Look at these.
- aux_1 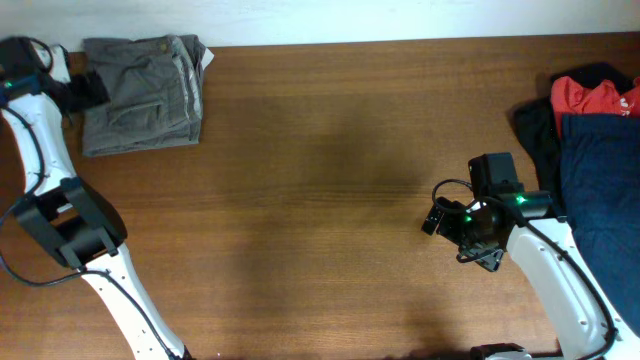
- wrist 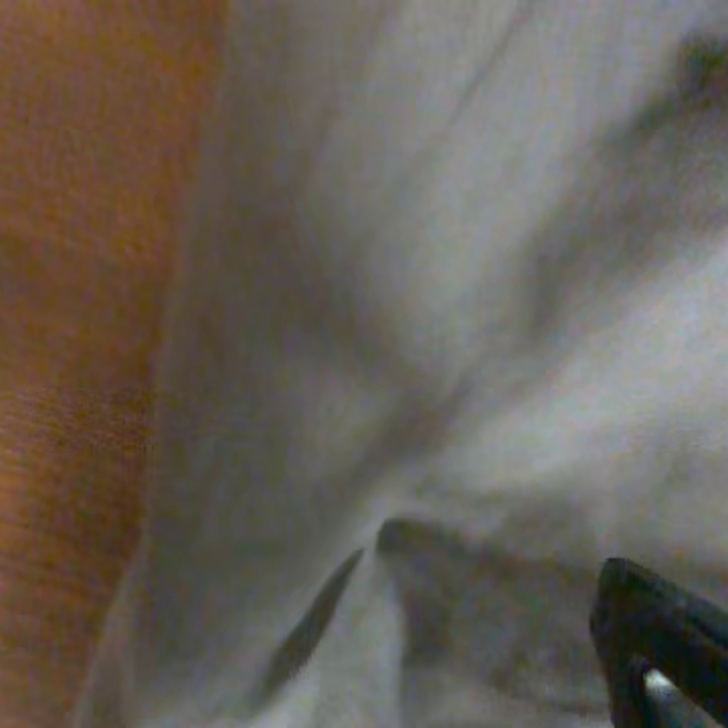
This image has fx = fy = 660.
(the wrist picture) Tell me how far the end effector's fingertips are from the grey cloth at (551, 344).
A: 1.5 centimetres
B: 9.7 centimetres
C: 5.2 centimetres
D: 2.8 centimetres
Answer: B
